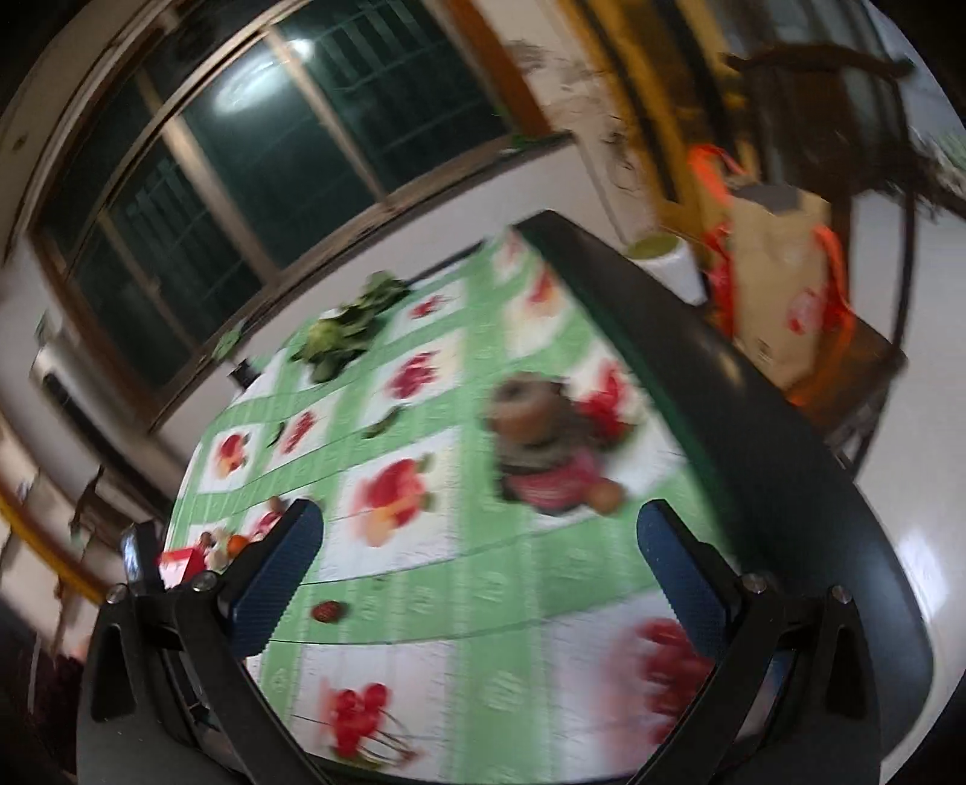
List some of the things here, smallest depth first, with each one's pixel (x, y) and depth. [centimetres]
brown clay figurine: [548, 460], 18.2 cm
orange fruit: [236, 543], 32.6 cm
green leafy vegetable: [329, 344], 58.6 cm
white paper roll: [677, 270], 100.8 cm

